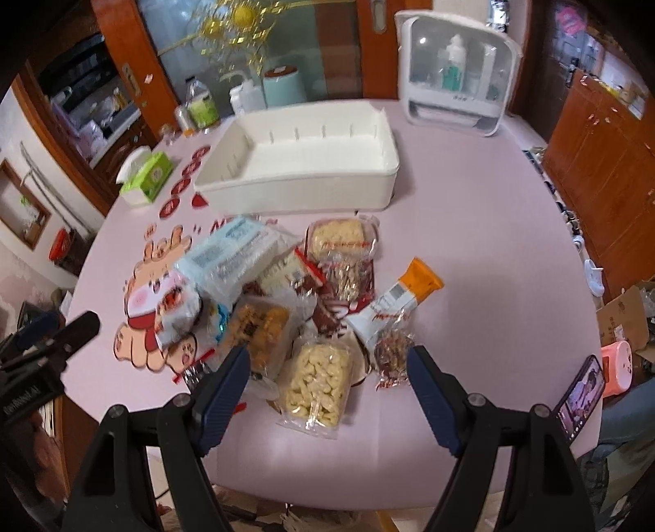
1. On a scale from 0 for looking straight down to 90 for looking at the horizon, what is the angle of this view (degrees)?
30
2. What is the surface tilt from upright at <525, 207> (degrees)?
90
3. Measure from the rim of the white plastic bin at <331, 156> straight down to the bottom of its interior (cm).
9
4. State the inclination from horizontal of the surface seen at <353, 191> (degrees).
84
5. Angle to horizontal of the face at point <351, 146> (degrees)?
3
